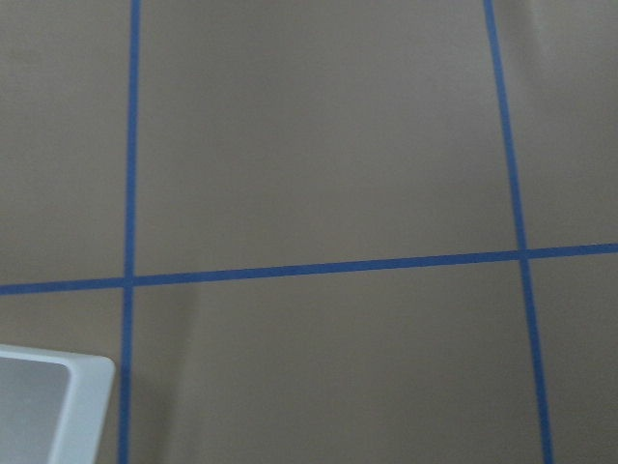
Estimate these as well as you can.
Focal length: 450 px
1. Estimate the distance from the camera to the spot at (241, 304).
A: 44.6 centimetres B: 27.1 centimetres
A
2. Can you tell how far the spot at (345, 402) is from the camera?
A: 29.3 centimetres B: 63.7 centimetres C: 43.2 centimetres D: 19.9 centimetres
C
3. Can you measure the spot at (273, 46) to the spot at (241, 304)?
A: 78.1 centimetres B: 129.7 centimetres C: 47.0 centimetres D: 28.3 centimetres
D
